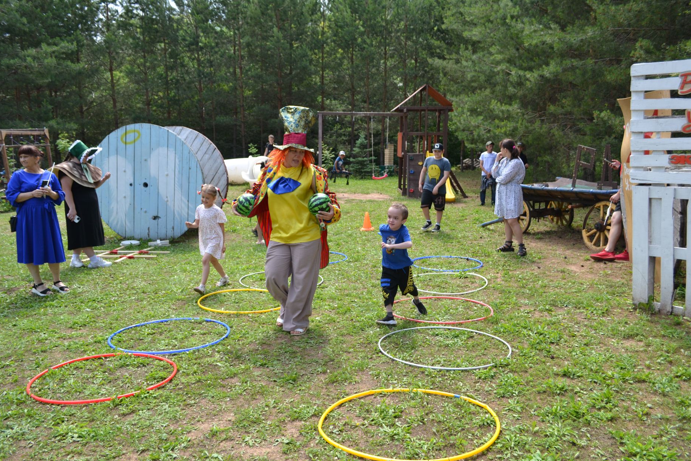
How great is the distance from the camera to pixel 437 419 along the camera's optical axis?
388 cm

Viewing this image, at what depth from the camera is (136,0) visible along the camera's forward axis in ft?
112

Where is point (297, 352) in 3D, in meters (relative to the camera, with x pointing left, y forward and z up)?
(0.47, 5.22, -1.20)

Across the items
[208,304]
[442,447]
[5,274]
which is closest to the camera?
[442,447]

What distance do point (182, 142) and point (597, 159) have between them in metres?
11.9

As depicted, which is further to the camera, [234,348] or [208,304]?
[208,304]

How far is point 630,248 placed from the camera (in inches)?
308

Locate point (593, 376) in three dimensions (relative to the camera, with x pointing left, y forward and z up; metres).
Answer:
(-2.10, 4.47, -1.24)

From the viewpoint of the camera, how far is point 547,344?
525cm

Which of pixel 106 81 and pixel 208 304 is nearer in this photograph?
pixel 208 304

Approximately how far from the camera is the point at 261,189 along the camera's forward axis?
5.55 m

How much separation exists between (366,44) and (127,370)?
114 ft

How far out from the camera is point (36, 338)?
18.5ft

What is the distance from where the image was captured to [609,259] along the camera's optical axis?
343 inches

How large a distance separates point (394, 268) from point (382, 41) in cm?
3427

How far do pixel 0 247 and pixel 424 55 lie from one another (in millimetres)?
30578

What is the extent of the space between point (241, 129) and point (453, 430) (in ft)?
115

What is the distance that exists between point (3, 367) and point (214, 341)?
1.92m

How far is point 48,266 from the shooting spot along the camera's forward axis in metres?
8.12

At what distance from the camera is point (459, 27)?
81.0ft

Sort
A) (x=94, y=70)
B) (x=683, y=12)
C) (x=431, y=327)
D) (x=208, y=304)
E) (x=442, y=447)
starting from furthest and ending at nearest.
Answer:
(x=94, y=70) → (x=683, y=12) → (x=208, y=304) → (x=431, y=327) → (x=442, y=447)

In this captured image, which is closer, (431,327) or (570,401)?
(570,401)

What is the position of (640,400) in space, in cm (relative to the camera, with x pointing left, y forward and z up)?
(-229, 409, -132)
